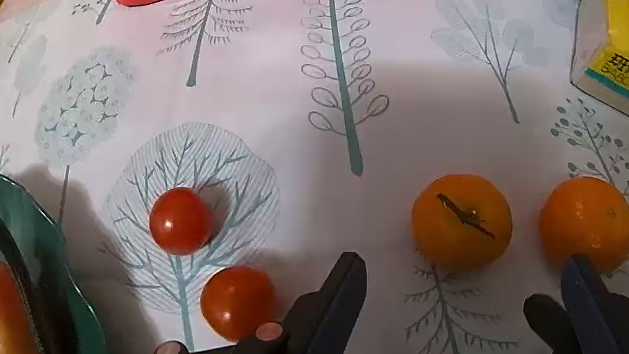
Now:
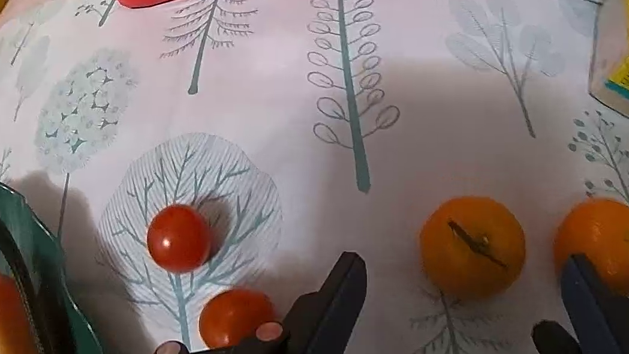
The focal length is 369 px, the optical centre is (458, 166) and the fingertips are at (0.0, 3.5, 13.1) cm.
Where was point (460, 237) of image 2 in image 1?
[450, 209]
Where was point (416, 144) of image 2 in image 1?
[406, 130]
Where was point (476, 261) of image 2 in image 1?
[465, 232]
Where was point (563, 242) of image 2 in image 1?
[549, 220]
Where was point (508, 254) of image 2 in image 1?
[496, 225]
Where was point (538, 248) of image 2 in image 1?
[525, 225]
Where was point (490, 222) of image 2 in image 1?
[478, 196]
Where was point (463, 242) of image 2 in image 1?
[452, 214]
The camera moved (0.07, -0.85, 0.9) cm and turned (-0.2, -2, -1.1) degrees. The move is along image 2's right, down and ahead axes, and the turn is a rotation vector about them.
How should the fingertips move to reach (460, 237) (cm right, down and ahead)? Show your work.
Match in image 1: (450, 209)
Lens distortion: too large to triangulate
Depth by eye ≈ 12.1 cm
Right of the camera = (x - centre x) * depth / focal length = (460 - 458) * 12.1 / 369 = 0.1 cm
Down from the camera = (y - centre y) * depth / focal length = (237 - 166) * 12.1 / 369 = 2.3 cm
From the fingertips = (right, down, depth) - fingertips = (0.1, 2.3, 12.1) - (0.0, 3.5, 13.1) = (0.1, -1.2, -1.0) cm
If I closed now, would that point be between the fingertips? maybe
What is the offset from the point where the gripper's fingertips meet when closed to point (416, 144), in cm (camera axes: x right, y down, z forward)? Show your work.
Match in image 1: (406, 130)
Lens distortion: small
With the camera's turn undone = (406, 130) rotated by (0.2, 2, 1.1) degrees = (420, 128)
Parallax in y = 128 - 144 = -16 px
Pixels from centre = 128 - 166 = -38 px
Depth = (focal length * move down - pixels from centre * move ahead) / parallax = (369 * (-0.85) - (-38) * 0.9) / (-16) = (-313.65 - (-34.2)) / (-16) = -279.45 / (-16) = 17.5 cm
Right of the camera = (x - centre x) * depth / focal length = (416 - 458) * 17.5 / 369 = -2.0 cm
Down from the camera = (y - centre y) * depth / focal length = (144 - 166) * 17.5 / 369 = -1.0 cm
From the fingertips = (right, down, depth) - fingertips = (-2.0, -1.0, 17.5) - (0.0, 3.5, 13.1) = (-2.0, -4.5, 4.4) cm
If I closed now, would that point be between the fingertips? no
